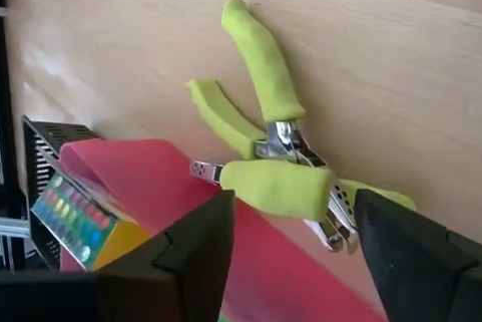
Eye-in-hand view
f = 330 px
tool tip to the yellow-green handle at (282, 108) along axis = 0.06 metres
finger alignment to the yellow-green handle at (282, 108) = 0.00 metres left, 0.02 metres up
